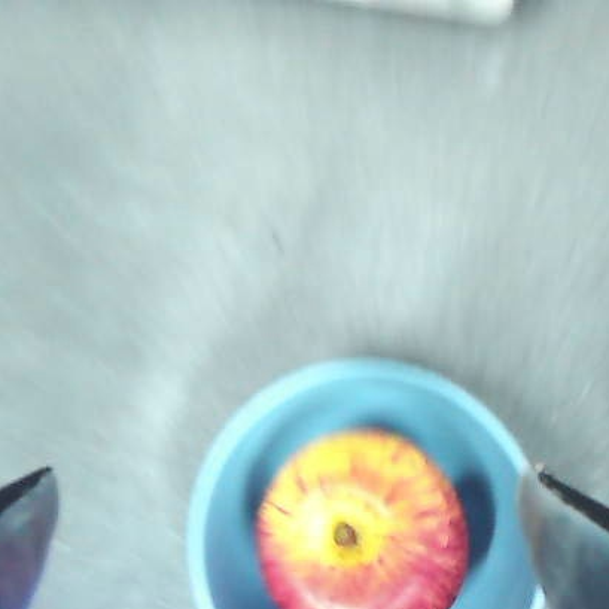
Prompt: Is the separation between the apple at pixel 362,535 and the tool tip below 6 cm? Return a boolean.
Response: false

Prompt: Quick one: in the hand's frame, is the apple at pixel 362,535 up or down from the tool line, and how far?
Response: 6.2 cm down

